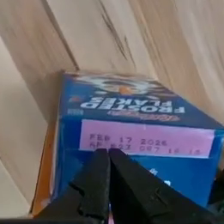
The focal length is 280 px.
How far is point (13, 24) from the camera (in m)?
0.21
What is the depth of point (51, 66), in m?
0.22
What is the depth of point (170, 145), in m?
0.11
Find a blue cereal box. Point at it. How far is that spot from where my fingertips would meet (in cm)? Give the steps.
Where the fingertips would meet: at (111, 159), depth ~ 10.9 cm
Blue cereal box: at (135, 129), depth ~ 10.9 cm
Forward = object depth - fingertip depth = 10.9 - 10.9 = 0.0 cm
Right of the fingertips ~ 0.9 cm
Down from the fingertips ~ -1.2 cm
Distance = sqrt(forward**2 + right**2 + down**2) = sqrt(0.0**2 + 0.9**2 + (-1.2)**2) = 1.5 cm
